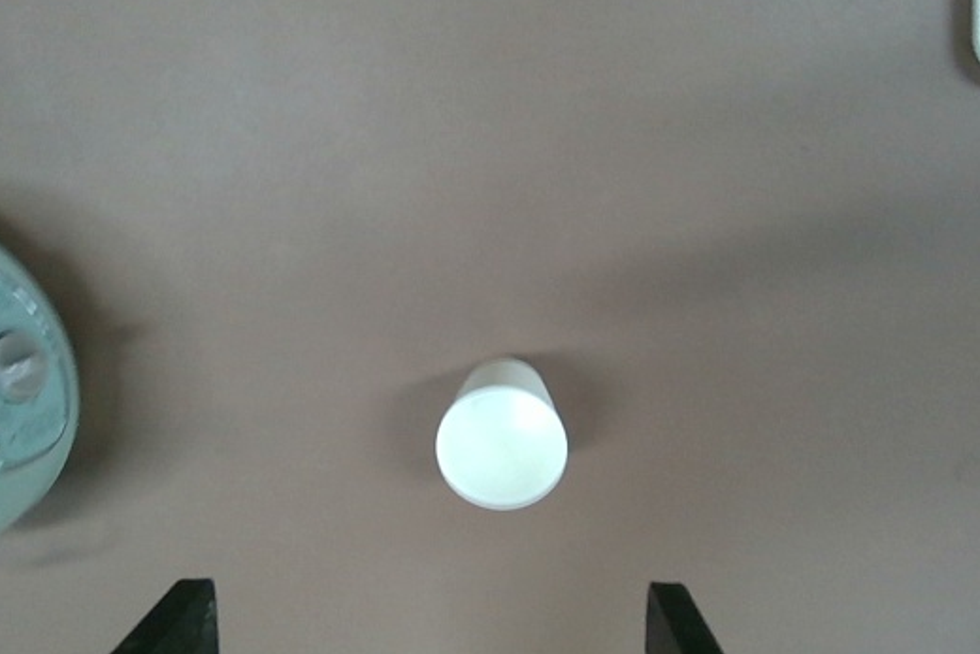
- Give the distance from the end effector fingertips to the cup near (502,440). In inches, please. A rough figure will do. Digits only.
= 10
